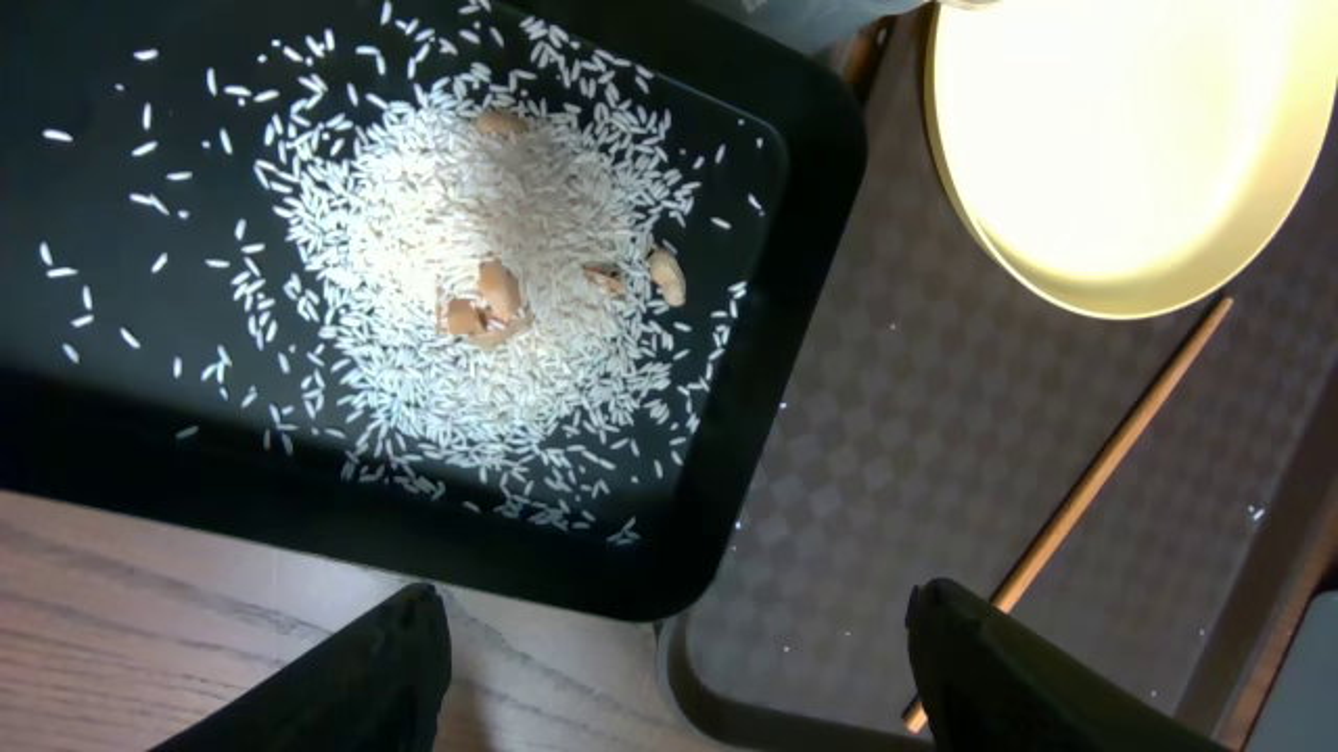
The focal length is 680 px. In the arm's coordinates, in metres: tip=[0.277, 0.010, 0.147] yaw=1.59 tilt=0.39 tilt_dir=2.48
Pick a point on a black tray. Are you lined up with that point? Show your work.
Black tray: pixel (126, 418)
Where the gripper would land: (562, 405)
Offset right in the image ≈ -0.138 m
Offset up in the image ≈ 0.000 m
Image right, in the arm's axes = (cos(yaw), sin(yaw)) = (cos(1.59), sin(1.59)) = (-0.019, 1.000)
Image up, in the arm's axes = (-sin(yaw), cos(yaw)) = (-1.000, -0.019)
Move = offset right · image right + offset up · image up = -0.138 · (-0.019, 1.000) + 0.000 · (-1.000, -0.019) = (0.003, -0.138) m
Target = tip + move = (0.277, 0.010) + (0.003, -0.138) = (0.280, -0.128) m
Length of the move = √(0.003² + (-0.138)²) = 0.138 m
Lined up (within 0.02 m)? 0.138 ≥ 0.02, so no
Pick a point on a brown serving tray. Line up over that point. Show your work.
Brown serving tray: pixel (918, 418)
Where the gripper would land: (562, 405)
Offset right in the image ≈ 0.145 m
Offset up in the image ≈ -0.011 m
Image right, in the arm's axes = (cos(yaw), sin(yaw)) = (cos(1.59), sin(1.59)) = (-0.019, 1.000)
Image up, in the arm's axes = (-sin(yaw), cos(yaw)) = (-1.000, -0.019)
Move = offset right · image right + offset up · image up = 0.145 · (-0.019, 1.000) + (-0.011) · (-1.000, -0.019) = (0.008, 0.145) m
Target = tip + move = (0.277, 0.010) + (0.008, 0.145) = (0.285, 0.155) m
Length of the move = √(0.008² + 0.145²) = 0.145 m
Lined up already (within 0.02 m)? 0.145 ≥ 0.02, so no
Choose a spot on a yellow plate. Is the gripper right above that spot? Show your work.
Yellow plate: pixel (1132, 145)
Where the gripper would land: (562, 405)
Offset right in the image ≈ 0.233 m
Offset up in the image ≈ 0.103 m
Image right, in the arm's axes = (cos(yaw), sin(yaw)) = (cos(1.59), sin(1.59)) = (-0.019, 1.000)
Image up, in the arm's axes = (-sin(yaw), cos(yaw)) = (-1.000, -0.019)
Move = offset right · image right + offset up · image up = 0.233 · (-0.019, 1.000) + 0.103 · (-1.000, -0.019) = (-0.107, 0.231) m
Target = tip + move = (0.277, 0.010) + (-0.107, 0.231) = (0.170, 0.241) m
Length of the move = √((-0.107)² + 0.231²) = 0.255 m
Lined up (within 0.02 m)? 0.255 ≥ 0.02, so no
